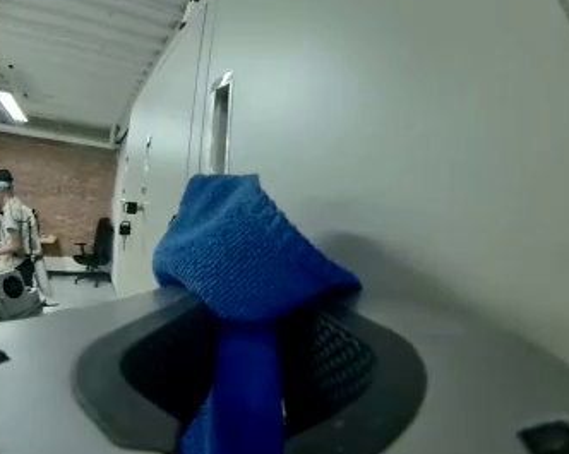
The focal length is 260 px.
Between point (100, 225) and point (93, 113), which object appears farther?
point (100, 225)

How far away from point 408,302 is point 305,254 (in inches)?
1.70

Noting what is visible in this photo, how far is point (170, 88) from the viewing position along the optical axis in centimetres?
33.3

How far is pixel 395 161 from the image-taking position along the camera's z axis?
97 mm

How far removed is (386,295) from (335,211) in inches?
1.67

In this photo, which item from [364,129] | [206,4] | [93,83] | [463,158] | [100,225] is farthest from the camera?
[100,225]

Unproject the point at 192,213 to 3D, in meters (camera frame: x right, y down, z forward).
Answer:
(-0.039, -0.005, 0.107)

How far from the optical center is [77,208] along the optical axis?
4.114 m

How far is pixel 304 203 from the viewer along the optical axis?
0.136 meters

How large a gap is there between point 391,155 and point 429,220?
0.029 m

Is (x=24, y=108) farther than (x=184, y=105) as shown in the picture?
Yes

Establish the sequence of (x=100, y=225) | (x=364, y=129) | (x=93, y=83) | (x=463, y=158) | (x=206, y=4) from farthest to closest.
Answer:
(x=100, y=225) → (x=93, y=83) → (x=206, y=4) → (x=364, y=129) → (x=463, y=158)

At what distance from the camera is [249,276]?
8.7 cm

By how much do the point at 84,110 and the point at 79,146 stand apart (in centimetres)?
116.7

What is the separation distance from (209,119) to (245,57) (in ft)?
0.229

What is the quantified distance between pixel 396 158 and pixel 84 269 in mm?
5828

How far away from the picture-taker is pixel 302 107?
133 millimetres

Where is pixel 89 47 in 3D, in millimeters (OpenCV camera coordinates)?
(-1785, -1554, 1577)

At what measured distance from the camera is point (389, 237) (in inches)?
4.01

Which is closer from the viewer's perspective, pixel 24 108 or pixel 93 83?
pixel 93 83

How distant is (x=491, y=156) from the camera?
7.2cm

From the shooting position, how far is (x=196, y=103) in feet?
0.819

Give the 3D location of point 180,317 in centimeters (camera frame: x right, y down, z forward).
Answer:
(-3.1, 2.9, 7.7)
